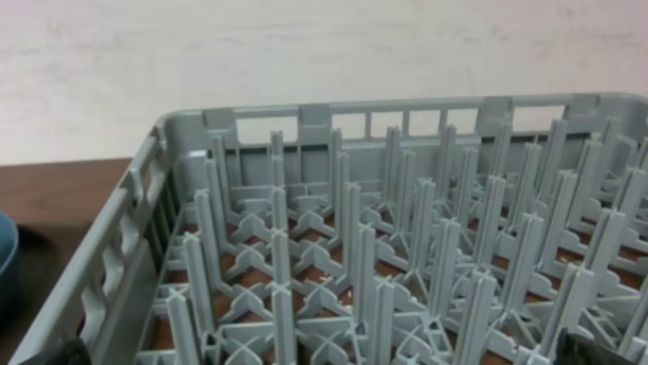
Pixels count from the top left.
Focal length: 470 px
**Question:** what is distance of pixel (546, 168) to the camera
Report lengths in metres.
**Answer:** roughly 0.456 metres

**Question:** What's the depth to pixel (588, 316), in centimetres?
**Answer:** roughly 31.3 centimetres

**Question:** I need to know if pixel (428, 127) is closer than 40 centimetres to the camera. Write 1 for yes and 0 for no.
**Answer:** 0

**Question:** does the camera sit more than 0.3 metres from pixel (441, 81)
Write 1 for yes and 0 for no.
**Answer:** 1

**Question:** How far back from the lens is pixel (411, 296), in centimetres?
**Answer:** roughly 33.8 centimetres

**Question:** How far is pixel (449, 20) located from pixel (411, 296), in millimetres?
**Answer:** roughly 360 millimetres

